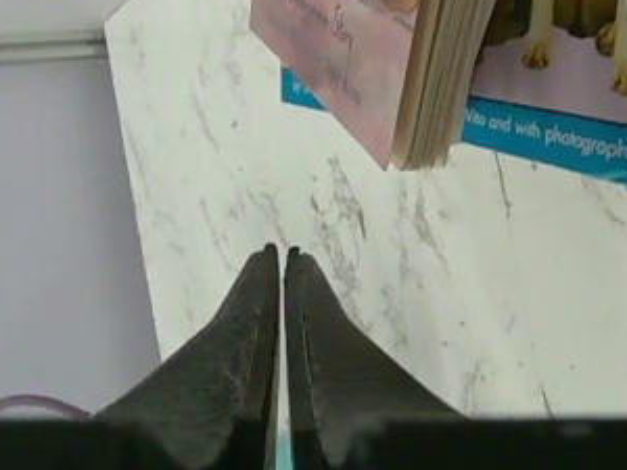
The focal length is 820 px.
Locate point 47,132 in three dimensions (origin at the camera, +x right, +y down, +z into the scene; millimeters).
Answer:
(-309, -119, 931)

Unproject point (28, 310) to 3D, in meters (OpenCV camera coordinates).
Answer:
(-0.318, 0.083, 0.913)

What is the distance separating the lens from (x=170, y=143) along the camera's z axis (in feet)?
2.648

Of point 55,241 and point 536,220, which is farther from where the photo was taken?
point 55,241

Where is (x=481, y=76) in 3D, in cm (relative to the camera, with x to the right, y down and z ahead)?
(4.0, -3.8, 19.1)

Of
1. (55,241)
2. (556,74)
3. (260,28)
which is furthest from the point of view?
(55,241)

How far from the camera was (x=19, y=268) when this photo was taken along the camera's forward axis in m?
0.910

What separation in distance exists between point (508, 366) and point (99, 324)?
2.018 ft

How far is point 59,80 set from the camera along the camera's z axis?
94.1cm

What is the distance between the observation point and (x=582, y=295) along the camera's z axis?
39.6 centimetres

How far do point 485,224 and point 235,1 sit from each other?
1.014ft

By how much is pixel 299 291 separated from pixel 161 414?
4.3cm

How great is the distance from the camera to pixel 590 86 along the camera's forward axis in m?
0.161

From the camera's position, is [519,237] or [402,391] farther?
[519,237]

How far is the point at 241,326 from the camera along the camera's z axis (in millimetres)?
107

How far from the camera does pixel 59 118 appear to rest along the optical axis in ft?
3.079

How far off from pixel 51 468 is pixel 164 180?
816 millimetres

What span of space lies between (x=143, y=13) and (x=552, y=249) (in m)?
0.551

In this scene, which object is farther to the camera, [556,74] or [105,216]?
[105,216]

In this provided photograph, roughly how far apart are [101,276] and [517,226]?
64.0cm

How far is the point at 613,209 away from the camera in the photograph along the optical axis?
0.371m

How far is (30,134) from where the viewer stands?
36.26 inches

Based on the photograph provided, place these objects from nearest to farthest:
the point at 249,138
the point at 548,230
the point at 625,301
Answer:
the point at 625,301 → the point at 548,230 → the point at 249,138
